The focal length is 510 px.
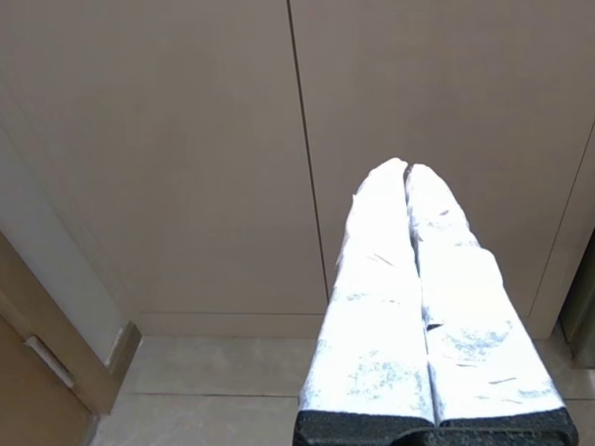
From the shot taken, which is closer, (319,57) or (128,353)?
(319,57)

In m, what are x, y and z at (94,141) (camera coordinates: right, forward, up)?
(-0.332, 0.891, 0.135)

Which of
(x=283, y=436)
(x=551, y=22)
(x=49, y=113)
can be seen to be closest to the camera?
(x=551, y=22)

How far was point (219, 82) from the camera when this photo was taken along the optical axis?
0.78 metres

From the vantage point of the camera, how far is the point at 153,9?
710 mm

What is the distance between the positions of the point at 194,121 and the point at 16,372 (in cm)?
52.5

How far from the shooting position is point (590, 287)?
96.5cm

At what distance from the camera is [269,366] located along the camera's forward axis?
4.111 ft

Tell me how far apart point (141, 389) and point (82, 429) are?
0.483ft

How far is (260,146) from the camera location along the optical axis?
86.5 cm

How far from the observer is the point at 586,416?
3.432 feet

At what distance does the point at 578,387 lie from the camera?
3.573 feet

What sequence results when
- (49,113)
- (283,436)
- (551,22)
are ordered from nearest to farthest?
(551,22) < (49,113) < (283,436)

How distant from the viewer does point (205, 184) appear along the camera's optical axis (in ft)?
3.09

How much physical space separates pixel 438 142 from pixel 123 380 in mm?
930

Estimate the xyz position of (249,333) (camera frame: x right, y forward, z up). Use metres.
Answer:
(-0.116, 1.302, -0.274)

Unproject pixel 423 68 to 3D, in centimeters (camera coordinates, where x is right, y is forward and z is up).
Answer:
(18.4, 72.5, 22.5)

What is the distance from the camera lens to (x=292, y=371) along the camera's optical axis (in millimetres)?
1235

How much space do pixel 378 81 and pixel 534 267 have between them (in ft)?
1.75

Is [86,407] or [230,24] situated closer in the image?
[230,24]

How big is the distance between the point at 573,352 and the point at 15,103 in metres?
1.19

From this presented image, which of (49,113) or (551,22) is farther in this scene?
(49,113)

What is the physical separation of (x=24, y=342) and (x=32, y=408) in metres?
0.13
